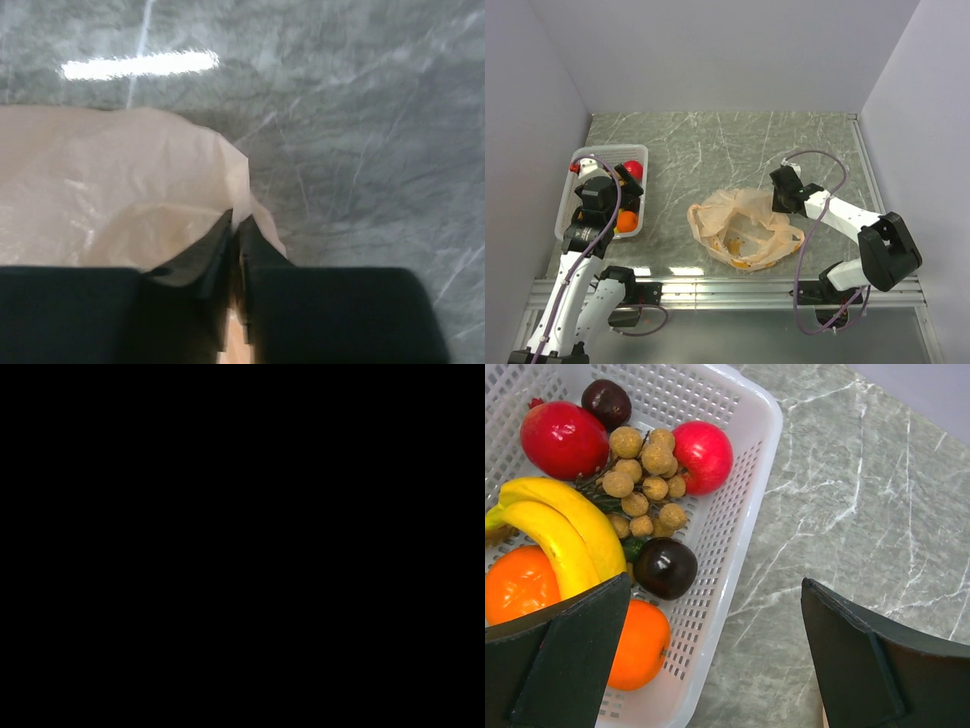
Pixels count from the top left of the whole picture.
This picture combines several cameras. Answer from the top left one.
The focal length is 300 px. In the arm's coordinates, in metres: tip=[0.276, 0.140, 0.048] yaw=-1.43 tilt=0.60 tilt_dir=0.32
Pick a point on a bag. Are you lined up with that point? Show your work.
Bag: at (114, 174)
Where the gripper would land if lowered straight down: (248, 192)
Offset right in the picture ≈ -0.085 m
Offset up in the picture ≈ 0.010 m
Picture right, in the arm's axes = (cos(yaw), sin(yaw)) = (cos(-1.43), sin(-1.43)) = (0.140, -0.990)
Picture up, in the arm's axes = (-sin(yaw), cos(yaw)) = (0.990, 0.140)
Move = offset right × picture right + offset up × picture up = -0.085 × (0.140, -0.990) + 0.010 × (0.990, 0.140) = (-0.002, 0.086) m
New position = tip + move = (0.276, 0.140) + (-0.002, 0.086) = (0.274, 0.226) m
Length of the move = √((-0.002)² + 0.086²) = 0.086 m
Lined up (within 0.02 m)? 0.086 ≥ 0.02, so no
